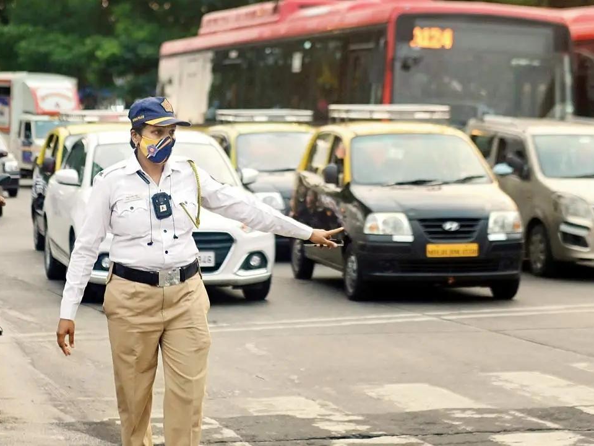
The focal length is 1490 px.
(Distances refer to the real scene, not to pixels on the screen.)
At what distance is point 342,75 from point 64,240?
32.9ft

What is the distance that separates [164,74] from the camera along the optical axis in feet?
119

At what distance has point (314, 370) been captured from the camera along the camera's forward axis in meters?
9.83

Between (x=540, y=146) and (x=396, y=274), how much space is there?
4381 millimetres

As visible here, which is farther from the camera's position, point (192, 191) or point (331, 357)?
point (331, 357)

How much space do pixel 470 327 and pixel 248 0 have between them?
4191 centimetres

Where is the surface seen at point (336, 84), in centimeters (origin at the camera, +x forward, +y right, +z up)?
(2418, 64, 225)

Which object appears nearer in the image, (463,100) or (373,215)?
(373,215)

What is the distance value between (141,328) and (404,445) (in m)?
1.84

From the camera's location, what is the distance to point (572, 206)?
16.4 m

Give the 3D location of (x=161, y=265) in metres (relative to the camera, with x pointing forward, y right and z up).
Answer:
(6.10, -0.56, -0.17)

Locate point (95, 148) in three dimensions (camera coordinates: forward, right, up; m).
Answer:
(14.84, -2.02, 0.74)

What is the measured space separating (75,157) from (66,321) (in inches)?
379

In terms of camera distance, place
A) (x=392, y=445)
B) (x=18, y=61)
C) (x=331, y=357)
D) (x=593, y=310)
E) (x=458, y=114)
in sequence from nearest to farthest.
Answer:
(x=392, y=445)
(x=331, y=357)
(x=593, y=310)
(x=458, y=114)
(x=18, y=61)

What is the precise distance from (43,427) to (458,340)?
4.49 meters

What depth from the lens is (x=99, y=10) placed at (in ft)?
189

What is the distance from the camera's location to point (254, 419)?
26.4 ft

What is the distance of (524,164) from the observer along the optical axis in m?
17.4

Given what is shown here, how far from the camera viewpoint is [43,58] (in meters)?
56.8

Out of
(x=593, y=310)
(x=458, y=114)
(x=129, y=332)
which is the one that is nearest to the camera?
(x=129, y=332)

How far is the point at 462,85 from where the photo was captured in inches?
864

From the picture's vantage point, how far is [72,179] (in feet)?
45.6

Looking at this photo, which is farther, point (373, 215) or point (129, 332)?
point (373, 215)
